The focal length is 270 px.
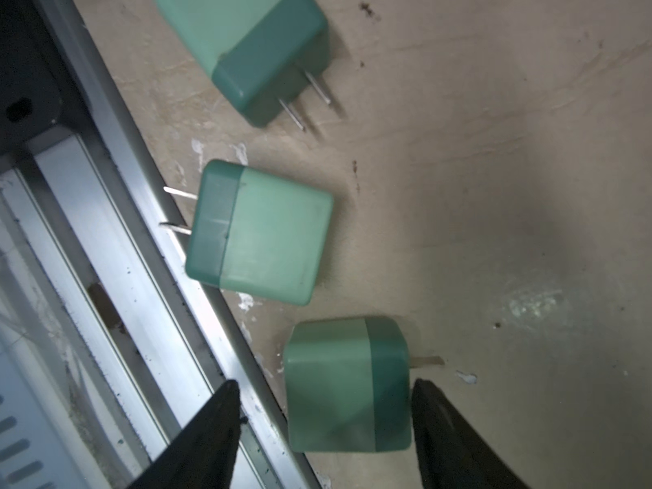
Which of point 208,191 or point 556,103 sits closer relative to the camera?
point 208,191

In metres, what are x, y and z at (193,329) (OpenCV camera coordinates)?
(-0.060, 0.036, 0.125)

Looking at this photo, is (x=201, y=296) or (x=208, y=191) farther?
(x=201, y=296)

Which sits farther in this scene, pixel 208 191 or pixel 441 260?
pixel 441 260

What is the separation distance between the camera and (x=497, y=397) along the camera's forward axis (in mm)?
127

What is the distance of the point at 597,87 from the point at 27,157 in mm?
240

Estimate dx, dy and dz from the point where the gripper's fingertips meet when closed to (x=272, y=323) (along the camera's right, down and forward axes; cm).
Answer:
(-2.5, -1.7, 2.9)

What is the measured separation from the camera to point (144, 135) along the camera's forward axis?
0.382 feet

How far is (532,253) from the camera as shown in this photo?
0.120 m

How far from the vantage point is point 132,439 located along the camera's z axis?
4.99 inches

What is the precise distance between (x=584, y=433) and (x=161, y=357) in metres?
0.198

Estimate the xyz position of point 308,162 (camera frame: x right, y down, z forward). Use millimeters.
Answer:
(-8, -33, 117)

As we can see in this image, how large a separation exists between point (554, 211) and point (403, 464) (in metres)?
0.128

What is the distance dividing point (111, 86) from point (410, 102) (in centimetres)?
12.6

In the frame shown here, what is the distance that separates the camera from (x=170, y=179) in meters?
0.118

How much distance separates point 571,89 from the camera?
0.369ft

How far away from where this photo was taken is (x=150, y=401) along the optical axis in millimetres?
128

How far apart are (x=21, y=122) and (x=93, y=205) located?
3.5 centimetres

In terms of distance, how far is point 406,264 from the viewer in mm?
121

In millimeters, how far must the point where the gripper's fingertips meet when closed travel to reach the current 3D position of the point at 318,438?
18

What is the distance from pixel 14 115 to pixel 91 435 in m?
0.129

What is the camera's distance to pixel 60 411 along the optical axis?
0.403 ft

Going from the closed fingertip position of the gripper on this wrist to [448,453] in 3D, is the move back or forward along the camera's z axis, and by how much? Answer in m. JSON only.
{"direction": "back", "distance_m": 0.025}

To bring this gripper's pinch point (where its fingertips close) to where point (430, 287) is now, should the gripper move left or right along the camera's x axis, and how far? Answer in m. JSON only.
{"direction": "right", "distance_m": 0.045}

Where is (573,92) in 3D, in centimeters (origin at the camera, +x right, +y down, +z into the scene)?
(10.3, -5.9, 11.3)
